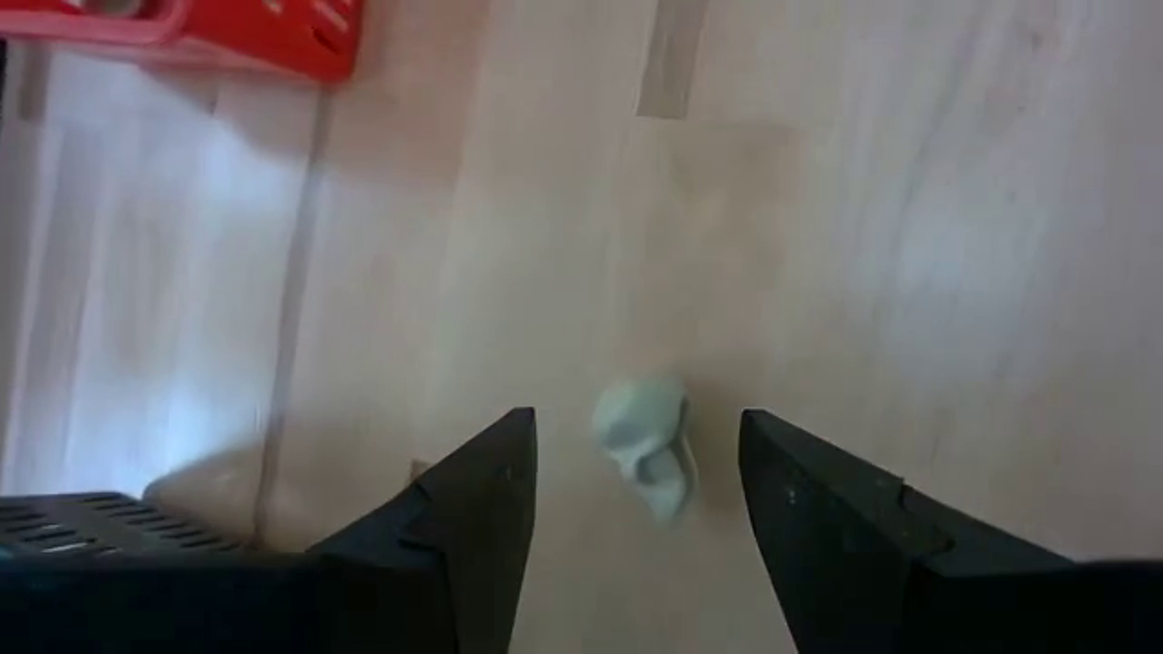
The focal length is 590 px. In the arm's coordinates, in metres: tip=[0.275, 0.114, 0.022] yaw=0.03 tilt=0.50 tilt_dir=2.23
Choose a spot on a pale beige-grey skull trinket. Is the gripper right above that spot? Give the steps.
Pale beige-grey skull trinket: at (644, 449)
Spot straight below the gripper: (665, 422)
Offset right in the image ~ -0.004 m
Offset up in the image ~ -0.007 m
Image right, in the arm's axes = (cos(yaw), sin(yaw)) = (cos(0.03), sin(0.03)) = (1.000, 0.030)
Image up, in the arm's axes = (-sin(yaw), cos(yaw)) = (-0.030, 1.000)
Move = offset right * image right + offset up * image up = -0.004 * (1.000, 0.030) + (-0.007) * (-0.030, 1.000) = (-0.004, -0.007) m
New position = tip + move = (0.275, 0.114) + (-0.004, -0.007) = (0.271, 0.107) m
Length of the move = sqrt((-0.004)**2 + (-0.007)**2) = 0.008 m
Lined up (within 0.02 m)? 0.008 < 0.02, so yes
